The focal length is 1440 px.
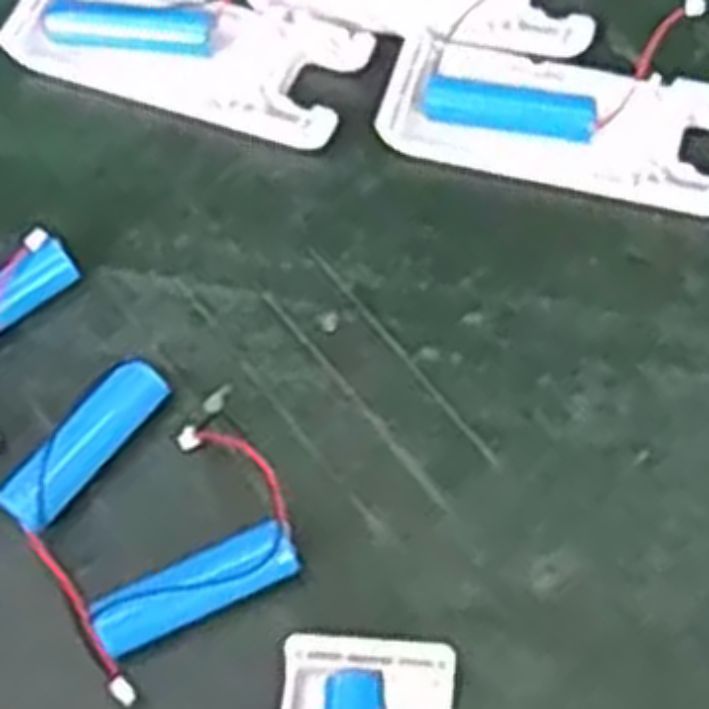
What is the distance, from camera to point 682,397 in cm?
37.6

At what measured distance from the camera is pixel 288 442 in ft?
1.251

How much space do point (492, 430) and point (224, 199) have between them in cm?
10.5

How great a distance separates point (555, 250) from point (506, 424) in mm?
55

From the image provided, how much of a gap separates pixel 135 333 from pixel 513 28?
0.467 feet

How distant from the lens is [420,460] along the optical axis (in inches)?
14.76

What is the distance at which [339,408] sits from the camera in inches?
15.18

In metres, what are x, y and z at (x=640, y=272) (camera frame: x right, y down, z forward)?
(0.079, -0.023, 0.394)

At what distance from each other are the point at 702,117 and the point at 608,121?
2.7 cm

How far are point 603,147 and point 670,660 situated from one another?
0.147 m

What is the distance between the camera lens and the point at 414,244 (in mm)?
404

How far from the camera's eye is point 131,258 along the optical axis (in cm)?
40.9

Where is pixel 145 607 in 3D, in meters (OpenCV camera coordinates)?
(-0.049, 0.060, 0.354)

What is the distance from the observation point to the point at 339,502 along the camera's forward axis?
373mm

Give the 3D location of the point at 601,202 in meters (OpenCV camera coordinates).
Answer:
(0.070, -0.043, 0.403)

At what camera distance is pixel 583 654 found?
35.1 centimetres

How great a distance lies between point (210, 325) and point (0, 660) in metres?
0.100

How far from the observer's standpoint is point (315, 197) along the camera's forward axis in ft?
1.361
